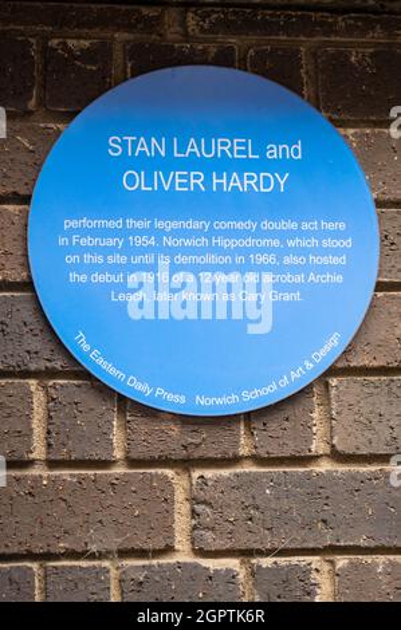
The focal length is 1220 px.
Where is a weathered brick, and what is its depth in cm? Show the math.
Pixel: (179, 582)
Edge pixels: (121, 582), (239, 585)
Apparent span = √((239 − 121)² + (585 − 582)²) = 118 px
Physical span ≈ 10.1 cm
Depth = focal length × physical span ÷ apparent span = 1220 × 10.1 ÷ 118 = 104.4 cm
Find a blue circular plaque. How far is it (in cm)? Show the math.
Pixel: (203, 240)
Edge pixels: (74, 122), (331, 361)
Apparent span = √((331 − 74)² + (361 − 122)²) = 351 px
Physical span ≈ 30.8 cm
Depth = focal length × physical span ÷ apparent span = 1220 × 30.8 ÷ 351 = 107.1 cm
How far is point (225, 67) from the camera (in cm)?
109.8
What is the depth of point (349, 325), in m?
1.076
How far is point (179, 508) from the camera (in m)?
1.057
